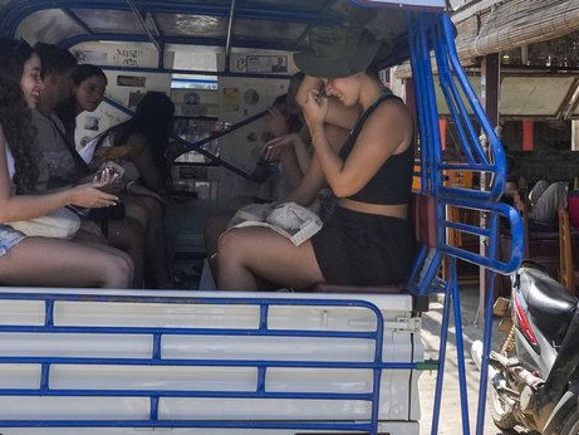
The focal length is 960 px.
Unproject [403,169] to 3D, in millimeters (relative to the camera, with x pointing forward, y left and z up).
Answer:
(4075, -487, 207)

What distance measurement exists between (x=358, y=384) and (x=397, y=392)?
0.16 metres

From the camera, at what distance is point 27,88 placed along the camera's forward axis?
4.37 metres

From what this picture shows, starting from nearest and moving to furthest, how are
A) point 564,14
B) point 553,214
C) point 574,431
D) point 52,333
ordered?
point 52,333
point 574,431
point 564,14
point 553,214

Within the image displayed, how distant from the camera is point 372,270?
4055mm

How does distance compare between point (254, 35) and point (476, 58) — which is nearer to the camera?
point (254, 35)

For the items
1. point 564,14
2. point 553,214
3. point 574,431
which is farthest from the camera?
point 553,214

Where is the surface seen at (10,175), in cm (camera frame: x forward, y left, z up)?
(410, 110, 17)

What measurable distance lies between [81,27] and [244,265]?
2.48 metres

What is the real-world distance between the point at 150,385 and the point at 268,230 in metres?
0.85

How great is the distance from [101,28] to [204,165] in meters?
1.08

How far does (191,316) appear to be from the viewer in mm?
3528

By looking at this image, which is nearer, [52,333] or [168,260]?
[52,333]

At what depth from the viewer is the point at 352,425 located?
3548 mm

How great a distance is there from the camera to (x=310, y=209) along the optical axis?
4.65 metres

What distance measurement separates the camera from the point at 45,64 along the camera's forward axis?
201 inches

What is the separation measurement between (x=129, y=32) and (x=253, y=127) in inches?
37.7

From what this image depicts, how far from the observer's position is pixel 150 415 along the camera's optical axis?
3500mm

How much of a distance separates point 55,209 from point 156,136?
6.81 feet

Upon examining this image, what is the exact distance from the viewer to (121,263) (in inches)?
157

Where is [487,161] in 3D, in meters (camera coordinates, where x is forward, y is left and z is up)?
(3.82, -0.80, 0.23)

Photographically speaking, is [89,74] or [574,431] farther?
[89,74]

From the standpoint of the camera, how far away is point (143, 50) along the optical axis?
6263 millimetres
